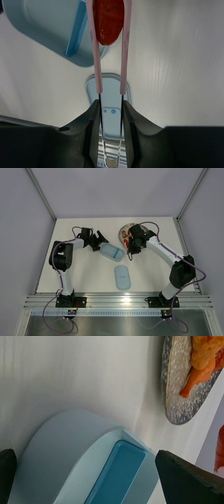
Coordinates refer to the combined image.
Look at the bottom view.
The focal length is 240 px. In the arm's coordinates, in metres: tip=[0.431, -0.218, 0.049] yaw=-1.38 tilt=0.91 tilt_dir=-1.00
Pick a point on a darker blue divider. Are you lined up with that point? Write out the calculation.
Darker blue divider: pixel (113, 487)
Going straight down, the gripper lands at: (49, 434)
Offset right in the picture ≈ 0.056 m
Offset up in the picture ≈ -0.085 m
Picture right, in the arm's axes = (cos(yaw), sin(yaw)) = (cos(-1.38), sin(-1.38)) = (0.190, -0.982)
Picture up, in the arm's axes = (-sin(yaw), cos(yaw)) = (0.982, 0.190)
Move = offset right × picture right + offset up × picture up = 0.056 × (0.190, -0.982) + (-0.085) × (0.982, 0.190) = (-0.073, -0.071) m
Target = tip + move = (0.431, -0.218) + (-0.073, -0.071) = (0.358, -0.289) m
Length of the move = √((-0.073)² + (-0.071)²) = 0.102 m
Lined up (within 0.02 m)? 0.102 ≥ 0.02, so no
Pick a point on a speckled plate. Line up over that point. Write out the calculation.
Speckled plate: pixel (183, 366)
Going straight down, the gripper lands at: (49, 434)
Offset right in the picture ≈ 0.208 m
Offset up in the picture ≈ -0.003 m
Picture right, in the arm's axes = (cos(yaw), sin(yaw)) = (cos(-1.38), sin(-1.38)) = (0.190, -0.982)
Picture up, in the arm's axes = (-sin(yaw), cos(yaw)) = (0.982, 0.190)
Move = offset right × picture right + offset up × picture up = 0.208 × (0.190, -0.982) + (-0.003) × (0.982, 0.190) = (0.037, -0.205) m
Target = tip + move = (0.431, -0.218) + (0.037, -0.205) = (0.468, -0.423) m
Length of the move = √(0.037² + (-0.205)²) = 0.208 m
Already lined up (within 0.02 m)? 0.208 ≥ 0.02, so no
